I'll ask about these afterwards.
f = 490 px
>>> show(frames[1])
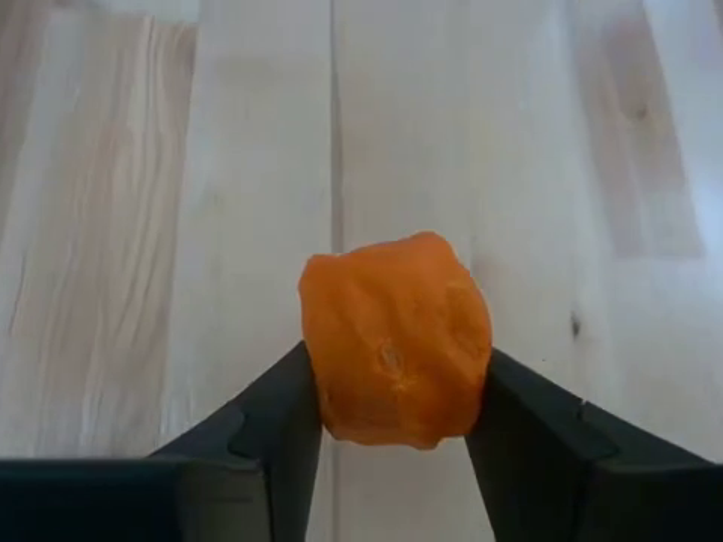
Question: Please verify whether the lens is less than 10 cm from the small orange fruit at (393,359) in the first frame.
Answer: Yes.

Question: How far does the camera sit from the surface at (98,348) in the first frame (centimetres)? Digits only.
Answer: 12.2

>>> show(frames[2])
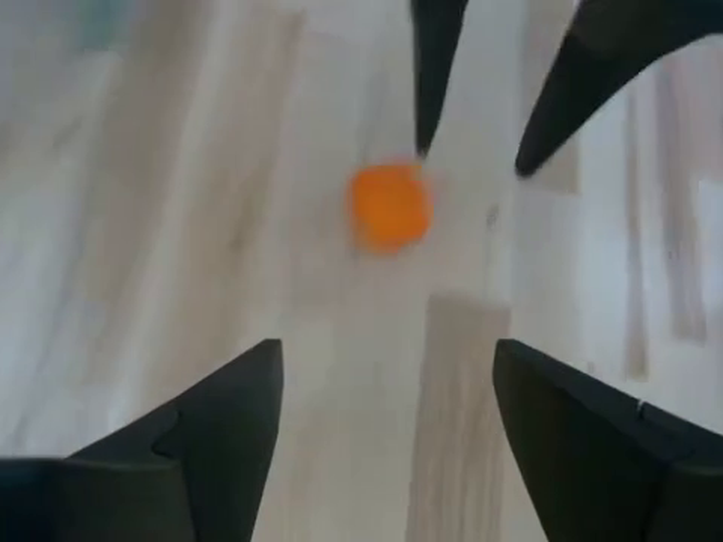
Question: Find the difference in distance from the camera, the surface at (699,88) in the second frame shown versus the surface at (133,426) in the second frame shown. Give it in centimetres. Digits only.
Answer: 27.5

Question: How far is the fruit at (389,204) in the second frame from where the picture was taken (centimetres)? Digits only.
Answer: 23.3

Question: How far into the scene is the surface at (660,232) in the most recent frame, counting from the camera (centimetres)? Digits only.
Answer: 29.7

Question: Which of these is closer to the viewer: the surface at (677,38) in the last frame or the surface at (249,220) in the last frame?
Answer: surface at (677,38) in the last frame

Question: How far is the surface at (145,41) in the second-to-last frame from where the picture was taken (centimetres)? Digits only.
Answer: 15.0

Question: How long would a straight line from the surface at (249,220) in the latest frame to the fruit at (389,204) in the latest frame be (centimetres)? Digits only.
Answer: 6.7

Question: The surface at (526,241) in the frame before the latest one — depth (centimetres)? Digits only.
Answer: 15.8

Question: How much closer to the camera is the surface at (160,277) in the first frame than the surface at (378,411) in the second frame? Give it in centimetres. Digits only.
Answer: 9.4

